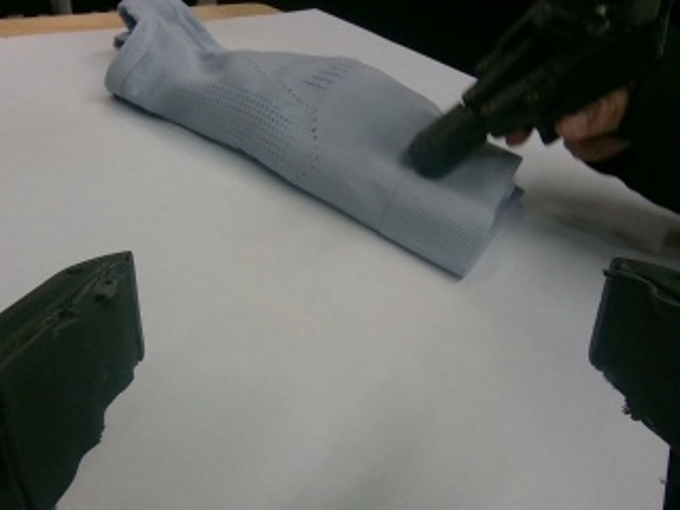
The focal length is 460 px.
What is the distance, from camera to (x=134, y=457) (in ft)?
0.48

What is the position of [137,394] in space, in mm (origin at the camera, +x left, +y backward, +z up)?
(73, -163, -50)

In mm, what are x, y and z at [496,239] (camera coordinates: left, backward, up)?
(-99, -298, 10)

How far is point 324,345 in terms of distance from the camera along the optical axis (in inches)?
7.90

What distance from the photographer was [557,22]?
25.2 centimetres

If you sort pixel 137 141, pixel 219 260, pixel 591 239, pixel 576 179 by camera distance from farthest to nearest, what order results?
pixel 576 179 → pixel 591 239 → pixel 137 141 → pixel 219 260

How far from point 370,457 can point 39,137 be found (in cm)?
25.8

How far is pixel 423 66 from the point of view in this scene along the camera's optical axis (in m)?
0.55

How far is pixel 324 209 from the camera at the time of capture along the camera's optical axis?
0.912ft

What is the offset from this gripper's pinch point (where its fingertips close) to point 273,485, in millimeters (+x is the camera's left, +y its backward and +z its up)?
(28, -38, -69)

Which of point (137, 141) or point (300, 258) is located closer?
point (300, 258)

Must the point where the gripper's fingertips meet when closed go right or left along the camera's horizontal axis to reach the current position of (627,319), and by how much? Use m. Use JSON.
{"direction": "right", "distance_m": 0.044}

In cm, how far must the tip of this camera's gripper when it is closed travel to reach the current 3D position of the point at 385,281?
12.9

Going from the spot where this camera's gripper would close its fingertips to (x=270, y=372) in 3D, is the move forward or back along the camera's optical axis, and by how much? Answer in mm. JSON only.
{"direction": "forward", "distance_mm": 70}

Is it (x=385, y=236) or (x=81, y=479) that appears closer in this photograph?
(x=81, y=479)

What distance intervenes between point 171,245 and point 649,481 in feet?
0.76

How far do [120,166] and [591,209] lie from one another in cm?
33.7

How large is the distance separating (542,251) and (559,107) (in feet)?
0.31

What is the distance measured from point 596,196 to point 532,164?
0.06 meters

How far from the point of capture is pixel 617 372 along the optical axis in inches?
3.26

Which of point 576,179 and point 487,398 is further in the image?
point 576,179

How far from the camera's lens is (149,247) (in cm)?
22.0

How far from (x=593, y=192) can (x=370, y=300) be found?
0.26 meters

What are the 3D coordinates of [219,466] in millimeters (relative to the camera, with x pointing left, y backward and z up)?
(40, -152, -70)

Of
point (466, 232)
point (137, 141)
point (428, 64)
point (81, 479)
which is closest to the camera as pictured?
point (81, 479)

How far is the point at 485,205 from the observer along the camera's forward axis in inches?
10.54

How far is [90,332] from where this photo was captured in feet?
0.24
